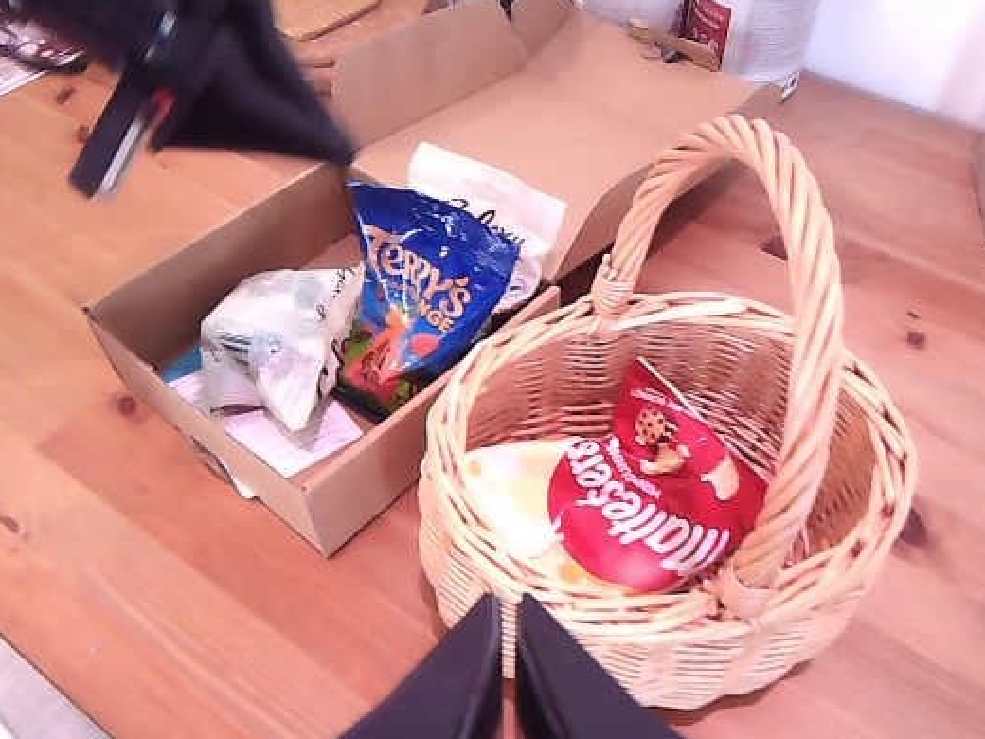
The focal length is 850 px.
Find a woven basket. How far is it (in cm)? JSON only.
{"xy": [773, 379], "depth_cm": 43.4}
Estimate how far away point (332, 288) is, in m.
0.511
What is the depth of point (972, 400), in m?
0.546
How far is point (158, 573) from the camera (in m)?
0.476
